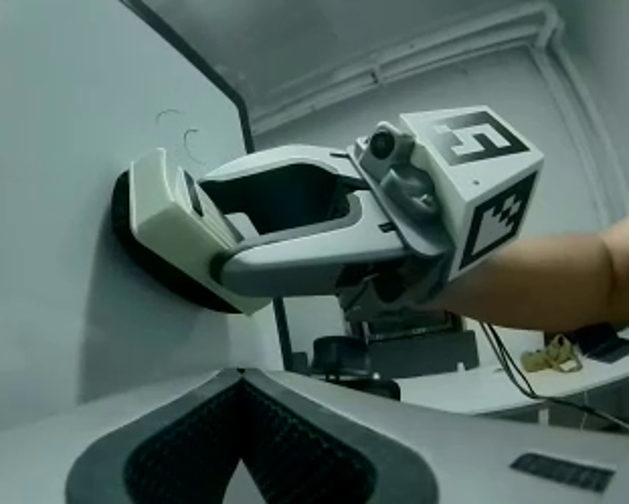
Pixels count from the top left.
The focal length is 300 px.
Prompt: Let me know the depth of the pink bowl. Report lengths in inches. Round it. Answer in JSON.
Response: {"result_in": null}

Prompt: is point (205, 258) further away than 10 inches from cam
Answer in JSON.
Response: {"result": false}

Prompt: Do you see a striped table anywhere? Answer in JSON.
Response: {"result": false}

